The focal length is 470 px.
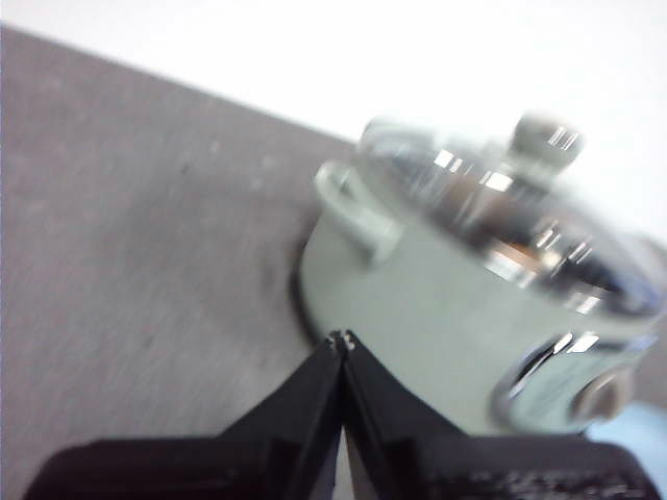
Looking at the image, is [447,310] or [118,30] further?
[118,30]

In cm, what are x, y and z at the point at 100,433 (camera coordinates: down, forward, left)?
(9.2, 23.9, 12.1)

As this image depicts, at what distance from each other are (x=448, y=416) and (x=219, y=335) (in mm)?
159

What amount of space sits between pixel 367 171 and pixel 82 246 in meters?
0.215

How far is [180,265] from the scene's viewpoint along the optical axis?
0.371 m

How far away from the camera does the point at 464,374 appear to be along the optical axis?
0.274m

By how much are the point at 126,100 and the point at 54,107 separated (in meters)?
0.104

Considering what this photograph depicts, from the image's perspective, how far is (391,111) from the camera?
0.820 metres

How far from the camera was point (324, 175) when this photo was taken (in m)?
0.299

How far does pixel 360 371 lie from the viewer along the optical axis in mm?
104

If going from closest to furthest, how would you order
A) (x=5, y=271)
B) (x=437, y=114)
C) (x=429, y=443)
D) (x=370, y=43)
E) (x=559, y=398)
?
1. (x=429, y=443)
2. (x=559, y=398)
3. (x=5, y=271)
4. (x=370, y=43)
5. (x=437, y=114)

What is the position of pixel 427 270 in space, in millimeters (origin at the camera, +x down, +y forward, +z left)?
(11, 265, -48)

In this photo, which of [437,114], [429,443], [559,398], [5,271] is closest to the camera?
[429,443]

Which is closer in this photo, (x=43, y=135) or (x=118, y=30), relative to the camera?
(x=43, y=135)

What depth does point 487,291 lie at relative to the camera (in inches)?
9.98

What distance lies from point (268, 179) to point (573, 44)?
58.9 centimetres

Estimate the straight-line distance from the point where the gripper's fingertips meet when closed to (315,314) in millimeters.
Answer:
207

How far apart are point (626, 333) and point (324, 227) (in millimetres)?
198

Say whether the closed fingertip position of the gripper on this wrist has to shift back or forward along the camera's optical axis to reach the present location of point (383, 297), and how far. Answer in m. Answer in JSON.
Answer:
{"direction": "forward", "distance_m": 0.152}

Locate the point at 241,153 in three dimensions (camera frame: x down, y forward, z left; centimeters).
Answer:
(-12.3, 59.8, 12.6)

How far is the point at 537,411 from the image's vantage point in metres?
0.275

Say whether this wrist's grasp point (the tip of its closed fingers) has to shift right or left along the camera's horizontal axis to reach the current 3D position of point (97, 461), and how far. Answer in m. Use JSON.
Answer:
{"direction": "left", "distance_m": 0.028}

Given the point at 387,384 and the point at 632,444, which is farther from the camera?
the point at 632,444

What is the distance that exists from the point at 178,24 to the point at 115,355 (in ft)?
1.864

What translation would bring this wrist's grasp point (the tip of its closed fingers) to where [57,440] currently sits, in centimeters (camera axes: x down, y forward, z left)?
(6.4, 9.6, 13.6)

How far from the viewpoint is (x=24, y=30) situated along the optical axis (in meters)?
0.647

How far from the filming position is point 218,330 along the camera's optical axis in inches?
12.88
